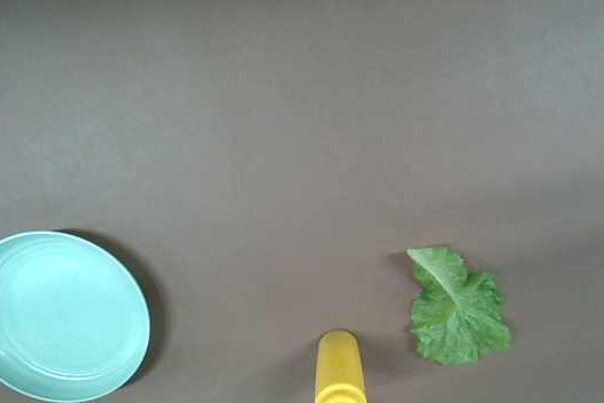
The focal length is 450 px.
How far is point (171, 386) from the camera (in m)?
0.535
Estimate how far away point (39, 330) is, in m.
0.506
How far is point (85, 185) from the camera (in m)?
0.479
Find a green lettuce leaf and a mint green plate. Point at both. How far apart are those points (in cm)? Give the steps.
Green lettuce leaf: at (456, 313), depth ≈ 51.6 cm
Mint green plate: at (68, 314), depth ≈ 50.4 cm
Difference in the image plane ≈ 44.1 cm
Depth difference = 51.6 − 50.4 = 1.2 cm
Total distance = √(difference in the image plane² + depth difference²) = √(44.1² + 1.2²) = 44.1 cm
